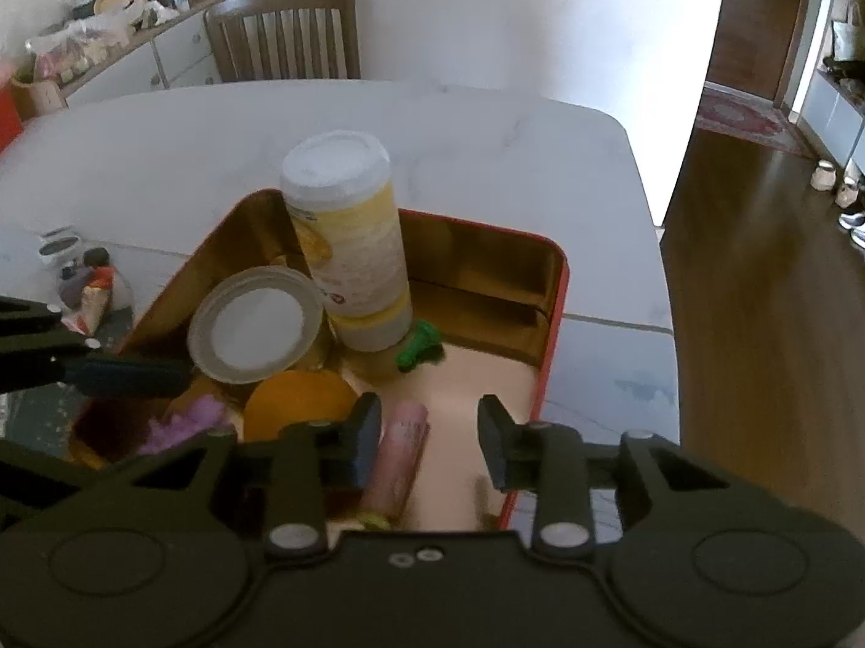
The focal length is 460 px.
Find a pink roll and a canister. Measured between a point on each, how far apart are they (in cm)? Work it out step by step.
Pink roll: at (398, 460), depth ≈ 18.9 cm
Canister: at (349, 241), depth ≈ 18.0 cm
Offset in the image plane ≈ 9.4 cm
Depth offset = 18.9 - 18.0 = 0.9 cm
Distance = √(offset in the image plane² + depth offset²) = √(9.4² + 0.9²) = 9.4 cm
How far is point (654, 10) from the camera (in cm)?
81.2
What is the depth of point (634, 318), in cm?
25.7
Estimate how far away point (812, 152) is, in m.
1.75
